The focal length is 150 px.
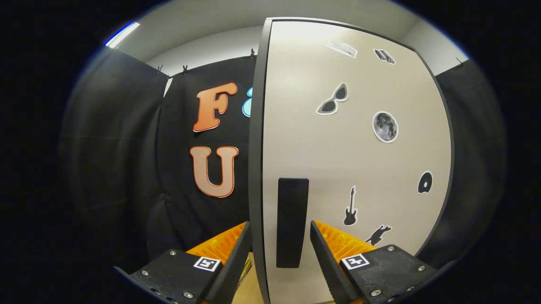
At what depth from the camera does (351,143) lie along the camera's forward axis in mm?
150

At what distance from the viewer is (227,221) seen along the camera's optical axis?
2.444ft

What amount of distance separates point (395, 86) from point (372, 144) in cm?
11.1

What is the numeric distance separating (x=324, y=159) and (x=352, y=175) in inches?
1.52

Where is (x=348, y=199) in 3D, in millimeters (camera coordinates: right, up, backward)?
(86, -60, -147)

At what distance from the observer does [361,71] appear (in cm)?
15.0

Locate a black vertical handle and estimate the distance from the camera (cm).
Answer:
[292, 222], 14.6 cm

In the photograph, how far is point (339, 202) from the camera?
0.148 m

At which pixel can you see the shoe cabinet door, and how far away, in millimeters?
(350, 153), 149 millimeters

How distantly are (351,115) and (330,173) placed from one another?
0.258 feet

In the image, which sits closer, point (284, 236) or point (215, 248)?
point (215, 248)

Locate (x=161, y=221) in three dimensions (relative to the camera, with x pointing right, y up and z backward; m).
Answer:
(-0.748, -0.517, -0.739)

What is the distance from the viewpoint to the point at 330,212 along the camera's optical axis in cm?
14.8

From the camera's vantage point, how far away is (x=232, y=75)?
756 mm

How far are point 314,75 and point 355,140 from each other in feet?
0.324

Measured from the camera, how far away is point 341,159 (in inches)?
5.91

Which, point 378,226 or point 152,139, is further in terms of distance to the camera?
point 152,139

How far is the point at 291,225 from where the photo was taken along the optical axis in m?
0.146

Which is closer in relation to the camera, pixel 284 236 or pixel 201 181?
pixel 284 236
